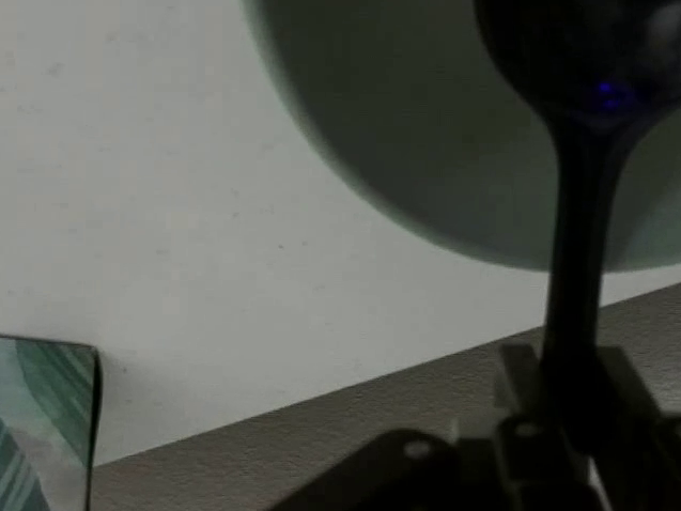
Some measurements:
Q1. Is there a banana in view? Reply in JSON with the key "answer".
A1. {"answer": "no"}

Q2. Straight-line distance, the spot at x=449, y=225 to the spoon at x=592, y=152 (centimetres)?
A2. 3.0

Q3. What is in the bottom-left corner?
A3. It is a flat-looking item with a green and white leaf-like pattern and a dark edge.

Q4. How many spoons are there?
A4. There is one spoon.

